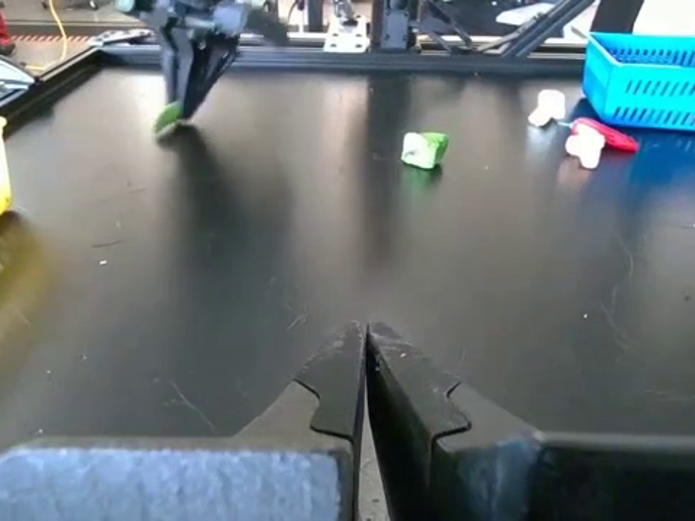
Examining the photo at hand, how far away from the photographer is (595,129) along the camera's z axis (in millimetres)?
391

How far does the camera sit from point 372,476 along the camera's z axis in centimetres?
16.2

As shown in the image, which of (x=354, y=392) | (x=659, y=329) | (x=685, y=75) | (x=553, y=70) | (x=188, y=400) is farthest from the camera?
(x=553, y=70)

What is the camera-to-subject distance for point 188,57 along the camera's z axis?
0.387m

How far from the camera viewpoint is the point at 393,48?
21.73 inches

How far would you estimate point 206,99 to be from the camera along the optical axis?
0.459 metres

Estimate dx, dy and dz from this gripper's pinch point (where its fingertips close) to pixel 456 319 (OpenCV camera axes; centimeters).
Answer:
(4.8, 0.8, 12.0)

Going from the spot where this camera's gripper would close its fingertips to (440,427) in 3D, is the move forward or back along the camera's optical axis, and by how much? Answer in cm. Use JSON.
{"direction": "back", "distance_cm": 4.8}

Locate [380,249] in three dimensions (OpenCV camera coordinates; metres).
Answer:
(0.018, -0.006, 0.272)

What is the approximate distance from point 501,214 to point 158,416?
233 mm

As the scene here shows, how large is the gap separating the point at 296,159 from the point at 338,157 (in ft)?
0.107

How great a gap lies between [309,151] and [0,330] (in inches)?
9.50

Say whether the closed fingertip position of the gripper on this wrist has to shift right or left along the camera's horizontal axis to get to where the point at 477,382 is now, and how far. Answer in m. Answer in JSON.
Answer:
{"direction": "right", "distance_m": 0.050}

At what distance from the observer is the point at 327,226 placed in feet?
0.951

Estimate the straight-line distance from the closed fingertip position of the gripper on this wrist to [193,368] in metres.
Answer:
0.117

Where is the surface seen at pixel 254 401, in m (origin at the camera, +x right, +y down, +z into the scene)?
(-0.038, 0.057, 0.186)

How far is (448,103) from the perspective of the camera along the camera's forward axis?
1.512ft

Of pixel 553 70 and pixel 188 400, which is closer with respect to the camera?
pixel 188 400

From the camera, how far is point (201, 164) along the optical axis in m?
0.351

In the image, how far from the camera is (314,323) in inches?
8.82

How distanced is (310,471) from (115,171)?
1.176ft

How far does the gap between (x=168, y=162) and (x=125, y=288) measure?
0.480 feet

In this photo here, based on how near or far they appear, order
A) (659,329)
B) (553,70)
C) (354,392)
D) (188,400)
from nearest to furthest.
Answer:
(354,392) → (188,400) → (659,329) → (553,70)

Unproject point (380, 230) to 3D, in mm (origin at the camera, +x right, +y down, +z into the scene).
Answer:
(19, -18, 287)

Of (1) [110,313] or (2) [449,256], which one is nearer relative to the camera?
(1) [110,313]

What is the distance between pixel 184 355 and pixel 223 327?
22 mm

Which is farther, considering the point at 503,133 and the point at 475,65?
the point at 475,65
